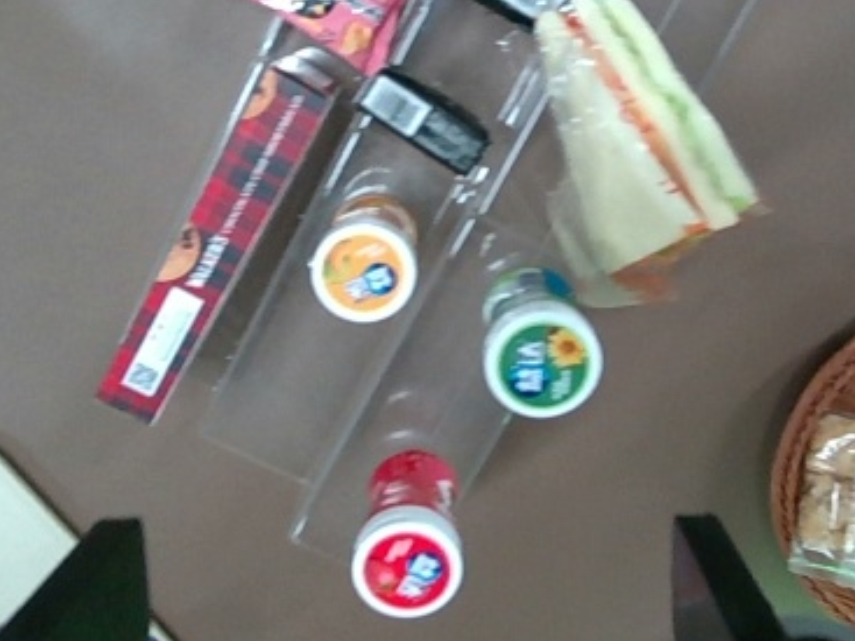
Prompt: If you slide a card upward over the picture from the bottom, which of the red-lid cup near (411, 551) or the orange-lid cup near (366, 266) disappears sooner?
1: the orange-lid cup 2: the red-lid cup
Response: 2

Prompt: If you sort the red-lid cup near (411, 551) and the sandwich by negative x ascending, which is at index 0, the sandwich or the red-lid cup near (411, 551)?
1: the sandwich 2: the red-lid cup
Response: 1

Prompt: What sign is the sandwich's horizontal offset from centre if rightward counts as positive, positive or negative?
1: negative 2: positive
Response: 2

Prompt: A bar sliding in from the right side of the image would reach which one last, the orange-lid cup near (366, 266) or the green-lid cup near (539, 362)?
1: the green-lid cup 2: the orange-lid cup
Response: 2

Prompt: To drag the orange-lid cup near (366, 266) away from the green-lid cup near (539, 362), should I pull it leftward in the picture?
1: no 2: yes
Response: 2

